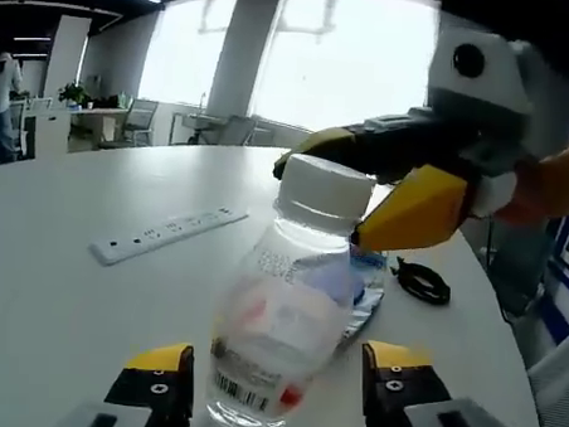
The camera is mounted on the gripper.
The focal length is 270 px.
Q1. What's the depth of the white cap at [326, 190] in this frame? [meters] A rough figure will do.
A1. 0.08 m

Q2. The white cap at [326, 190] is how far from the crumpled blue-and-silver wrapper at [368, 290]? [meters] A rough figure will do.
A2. 0.30 m

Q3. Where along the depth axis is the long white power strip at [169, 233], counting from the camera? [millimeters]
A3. 360 mm

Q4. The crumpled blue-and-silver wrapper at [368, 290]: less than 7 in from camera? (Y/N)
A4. N

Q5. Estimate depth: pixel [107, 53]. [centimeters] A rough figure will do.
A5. 390 cm

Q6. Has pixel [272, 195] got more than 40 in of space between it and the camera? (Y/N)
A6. N

